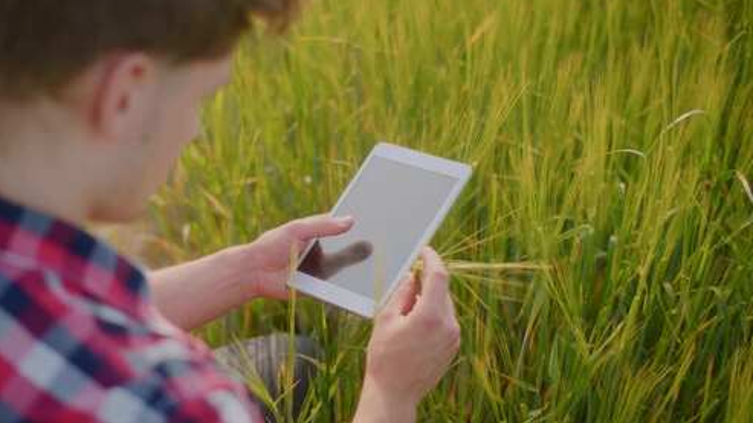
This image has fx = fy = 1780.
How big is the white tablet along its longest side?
About 0.20 meters.
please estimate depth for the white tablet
About 1.90 meters.
